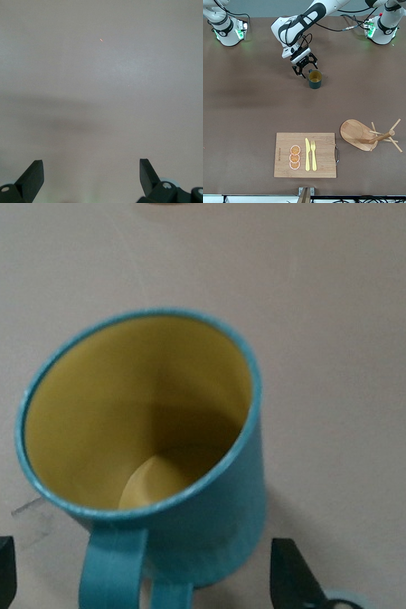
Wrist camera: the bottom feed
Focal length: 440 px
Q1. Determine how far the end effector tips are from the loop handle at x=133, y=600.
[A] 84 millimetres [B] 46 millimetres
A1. [B]

